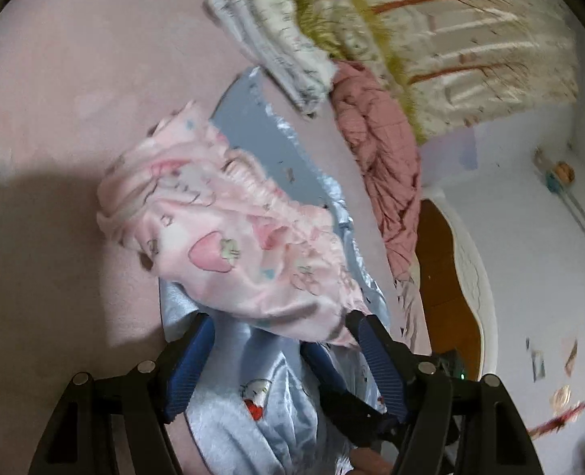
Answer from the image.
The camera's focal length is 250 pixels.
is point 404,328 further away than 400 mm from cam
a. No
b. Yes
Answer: b. Yes
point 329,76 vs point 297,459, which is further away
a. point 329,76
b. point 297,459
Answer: a. point 329,76
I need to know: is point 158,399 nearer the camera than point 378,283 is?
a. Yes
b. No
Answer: a. Yes
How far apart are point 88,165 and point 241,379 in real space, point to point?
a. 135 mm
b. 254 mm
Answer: a. 135 mm
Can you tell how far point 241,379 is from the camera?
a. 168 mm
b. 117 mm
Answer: b. 117 mm
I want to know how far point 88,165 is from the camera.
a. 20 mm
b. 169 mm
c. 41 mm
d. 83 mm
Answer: d. 83 mm
